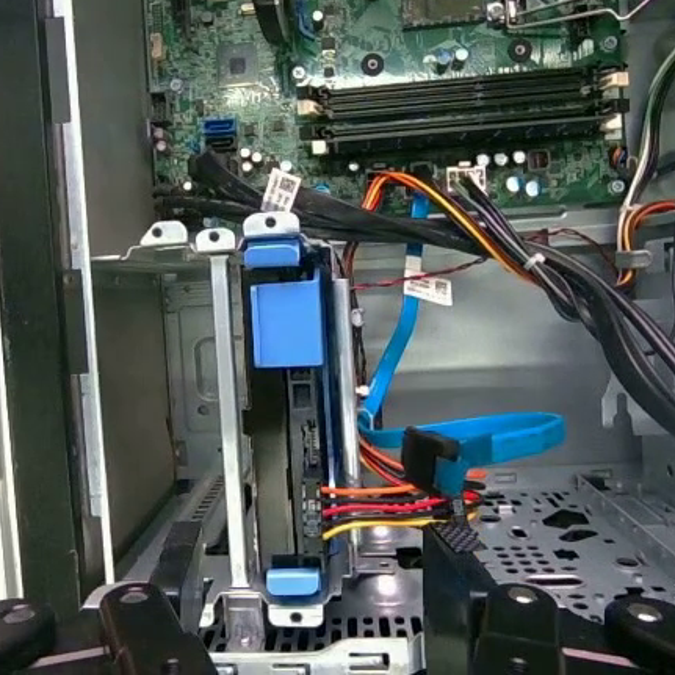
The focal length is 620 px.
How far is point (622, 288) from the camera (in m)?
0.290
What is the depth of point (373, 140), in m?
0.304
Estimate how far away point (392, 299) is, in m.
0.346
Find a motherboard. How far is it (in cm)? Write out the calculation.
Pixel: (329, 52)
Edges: (149, 65), (622, 65)
Size in the image = 622 - 149 = 473 px
True size ≈ 24.4 cm
Depth = focal length * true size / size in the image = 620 * 24.4 / 473 = 32.0 cm
